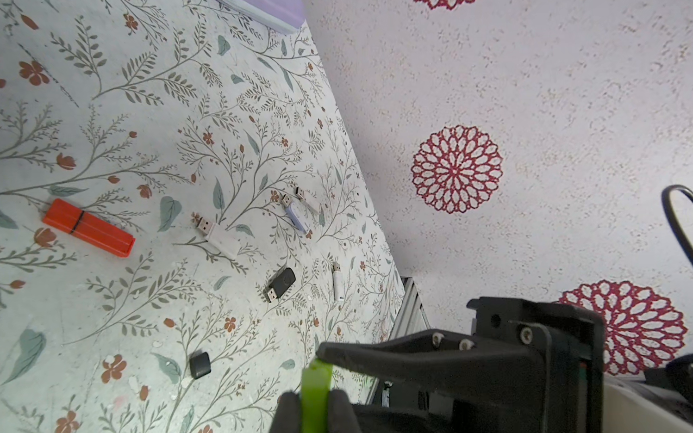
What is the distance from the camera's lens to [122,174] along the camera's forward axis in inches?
9.19

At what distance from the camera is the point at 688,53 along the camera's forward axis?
513mm

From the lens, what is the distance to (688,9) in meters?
0.50

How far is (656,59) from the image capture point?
0.53 meters

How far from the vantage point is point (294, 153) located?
1.513ft

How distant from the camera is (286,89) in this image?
1.581 feet

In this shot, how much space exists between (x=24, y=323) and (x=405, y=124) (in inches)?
25.58

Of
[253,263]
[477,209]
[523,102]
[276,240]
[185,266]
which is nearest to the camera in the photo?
[185,266]

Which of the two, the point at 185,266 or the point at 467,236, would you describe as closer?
the point at 185,266

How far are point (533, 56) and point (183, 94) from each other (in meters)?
0.57

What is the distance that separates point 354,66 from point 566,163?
0.44 m

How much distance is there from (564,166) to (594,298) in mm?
270

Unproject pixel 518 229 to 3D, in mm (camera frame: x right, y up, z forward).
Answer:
(353, -26, 678)

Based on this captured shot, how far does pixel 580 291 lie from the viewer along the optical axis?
0.68m

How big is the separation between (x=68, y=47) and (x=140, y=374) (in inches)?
9.19

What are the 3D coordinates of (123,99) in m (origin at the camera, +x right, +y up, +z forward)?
(-0.186, 0.091, 0.248)

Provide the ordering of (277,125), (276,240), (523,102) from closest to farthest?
(276,240)
(277,125)
(523,102)

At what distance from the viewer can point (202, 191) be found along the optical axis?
0.988 ft

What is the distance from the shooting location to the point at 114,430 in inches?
7.46

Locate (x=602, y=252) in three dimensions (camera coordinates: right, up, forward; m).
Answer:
(0.489, -0.066, 0.640)

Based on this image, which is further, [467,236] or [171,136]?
[467,236]

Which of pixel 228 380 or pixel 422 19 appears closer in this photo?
pixel 228 380

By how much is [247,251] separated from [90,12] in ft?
0.76
